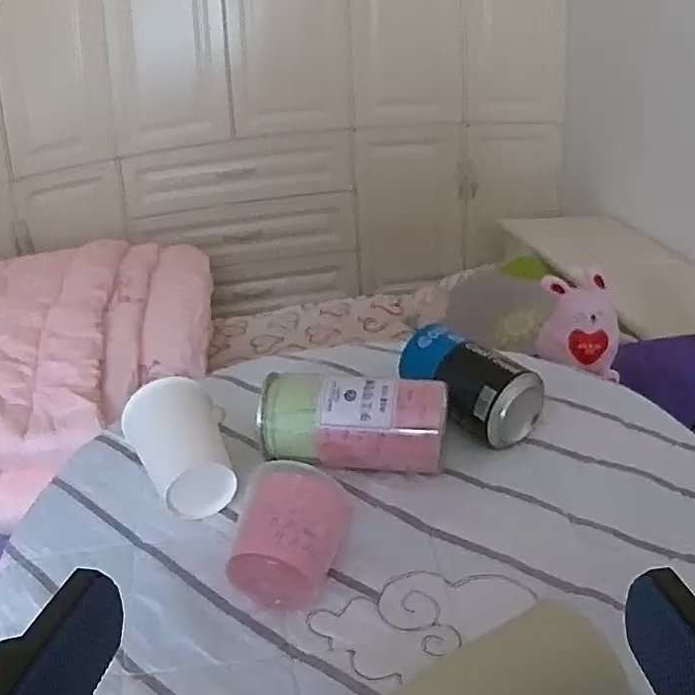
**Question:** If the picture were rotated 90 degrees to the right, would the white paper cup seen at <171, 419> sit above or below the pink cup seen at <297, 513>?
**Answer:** above

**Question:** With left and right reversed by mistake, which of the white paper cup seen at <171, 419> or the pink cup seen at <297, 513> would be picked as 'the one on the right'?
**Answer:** the white paper cup

